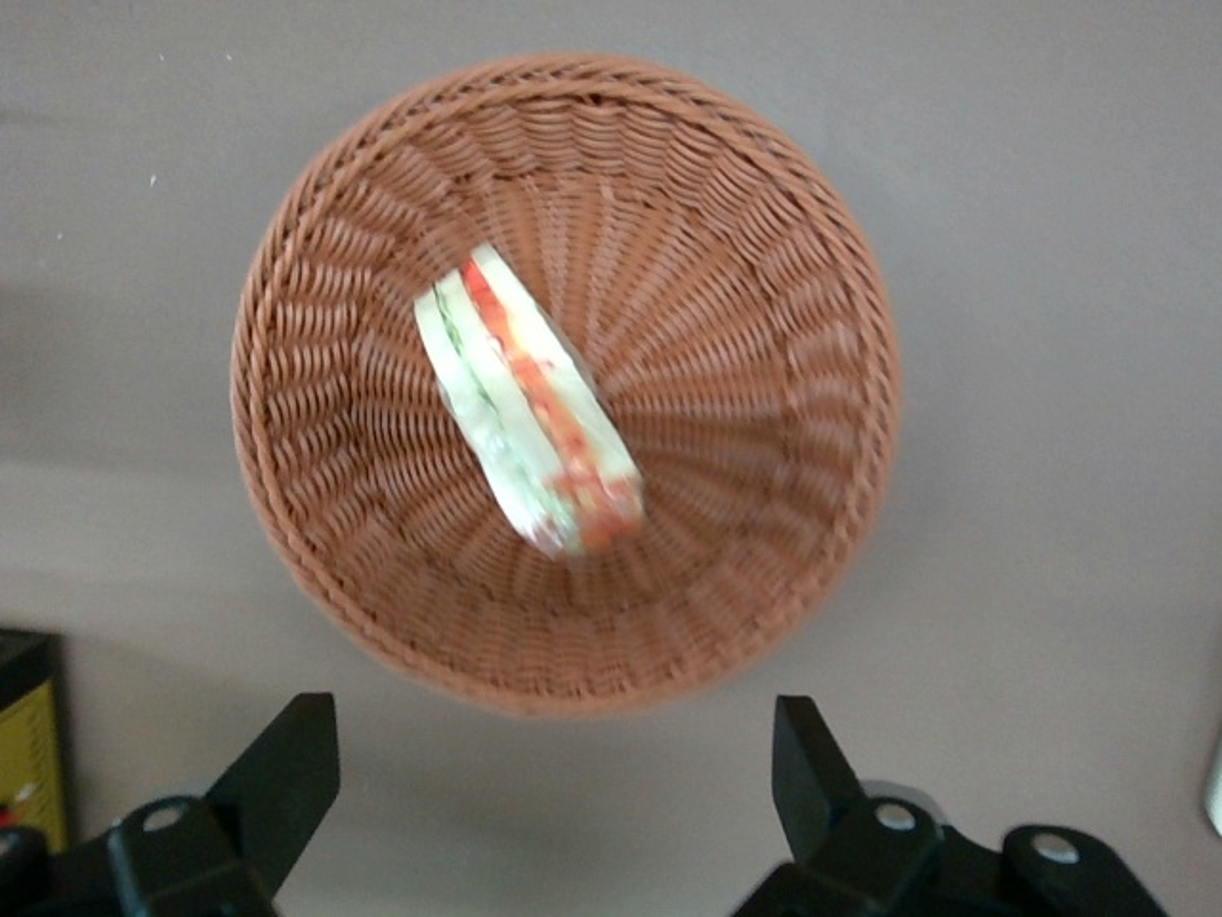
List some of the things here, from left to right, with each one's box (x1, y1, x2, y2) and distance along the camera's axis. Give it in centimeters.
- brown wicker basket: [231, 55, 897, 714], 35.5 cm
- white object: [414, 245, 643, 556], 25.9 cm

